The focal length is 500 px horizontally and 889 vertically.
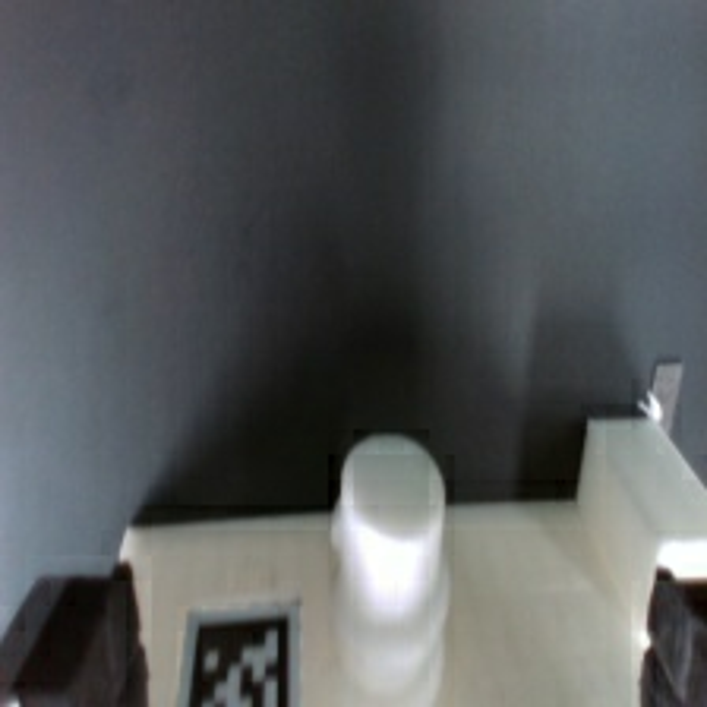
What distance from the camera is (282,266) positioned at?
114 millimetres

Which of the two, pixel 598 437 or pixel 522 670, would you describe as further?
pixel 598 437

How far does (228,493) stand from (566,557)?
0.087 meters

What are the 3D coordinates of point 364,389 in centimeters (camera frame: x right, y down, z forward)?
(0.2, 0.6, 12.5)

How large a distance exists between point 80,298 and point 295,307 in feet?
0.153

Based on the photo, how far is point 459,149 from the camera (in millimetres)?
113

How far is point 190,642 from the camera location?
107 millimetres

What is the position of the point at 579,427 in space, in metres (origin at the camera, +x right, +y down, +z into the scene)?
(0.060, 0.012, 0.136)

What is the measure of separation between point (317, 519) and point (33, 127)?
8.0 centimetres

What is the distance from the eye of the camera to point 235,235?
111 mm

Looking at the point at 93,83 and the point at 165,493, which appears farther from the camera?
the point at 165,493

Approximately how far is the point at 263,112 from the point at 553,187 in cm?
6.8

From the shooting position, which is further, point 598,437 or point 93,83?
point 598,437

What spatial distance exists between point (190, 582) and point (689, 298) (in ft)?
0.434

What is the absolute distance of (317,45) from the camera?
0.341ft

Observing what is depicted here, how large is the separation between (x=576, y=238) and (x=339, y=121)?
2.38 inches

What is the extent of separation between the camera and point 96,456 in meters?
0.119

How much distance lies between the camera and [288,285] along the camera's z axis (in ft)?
0.379

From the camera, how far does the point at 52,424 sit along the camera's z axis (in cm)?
11.6

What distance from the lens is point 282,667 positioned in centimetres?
10.5

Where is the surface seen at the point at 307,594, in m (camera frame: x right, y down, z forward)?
(-0.012, 0.032, 0.116)
